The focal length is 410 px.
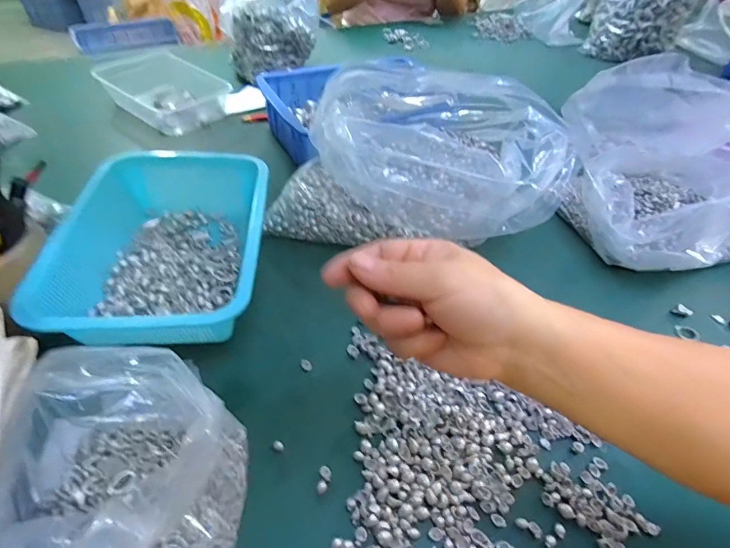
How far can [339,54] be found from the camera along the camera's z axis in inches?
43.52

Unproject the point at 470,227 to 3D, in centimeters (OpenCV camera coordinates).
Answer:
(12.3, -5.4, 47.2)

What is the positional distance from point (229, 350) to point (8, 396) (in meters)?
0.17

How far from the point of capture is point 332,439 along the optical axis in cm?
35.5

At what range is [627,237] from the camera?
47.0 cm

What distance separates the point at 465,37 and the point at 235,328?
109.4 cm

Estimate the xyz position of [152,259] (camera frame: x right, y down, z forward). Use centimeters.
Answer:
(-24.4, -1.7, 46.7)

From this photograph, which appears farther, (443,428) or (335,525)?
(443,428)

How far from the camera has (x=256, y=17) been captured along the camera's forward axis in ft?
2.47

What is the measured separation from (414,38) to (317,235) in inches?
31.49

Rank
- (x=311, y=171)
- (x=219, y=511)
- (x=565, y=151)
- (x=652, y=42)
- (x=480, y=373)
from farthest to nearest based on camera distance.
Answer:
(x=652, y=42) > (x=311, y=171) > (x=565, y=151) > (x=219, y=511) > (x=480, y=373)

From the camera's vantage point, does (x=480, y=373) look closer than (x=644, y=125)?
Yes

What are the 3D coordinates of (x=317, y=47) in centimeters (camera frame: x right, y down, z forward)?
(-13.0, -62.2, 111.9)

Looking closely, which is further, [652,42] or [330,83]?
[652,42]

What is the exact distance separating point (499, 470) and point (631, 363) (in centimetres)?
17.2

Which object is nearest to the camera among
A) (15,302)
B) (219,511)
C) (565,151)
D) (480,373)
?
(480,373)

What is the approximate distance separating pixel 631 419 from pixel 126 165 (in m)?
0.54

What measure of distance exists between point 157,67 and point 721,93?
0.89 meters

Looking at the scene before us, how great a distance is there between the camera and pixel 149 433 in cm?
30.9

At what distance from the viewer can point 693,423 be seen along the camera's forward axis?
21.4cm

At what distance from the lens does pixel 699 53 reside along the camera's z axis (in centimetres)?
110.2

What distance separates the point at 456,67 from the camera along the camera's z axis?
106.1 cm

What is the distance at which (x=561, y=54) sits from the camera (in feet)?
3.66
